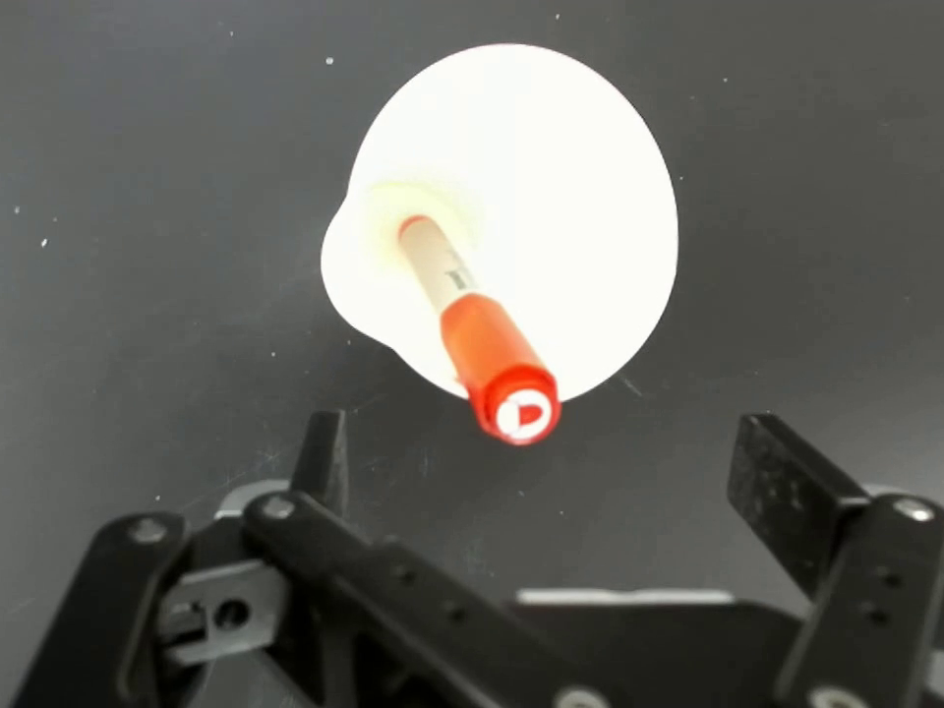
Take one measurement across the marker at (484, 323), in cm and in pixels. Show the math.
Physical size ≈ 1.7 cm
Edges: (444, 344), (506, 313)
Size in pixels = √((506 - 444)² + (344 - 313)²) = 69 px
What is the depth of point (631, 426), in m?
0.320
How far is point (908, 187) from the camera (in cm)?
36.7
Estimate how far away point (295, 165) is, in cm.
26.8
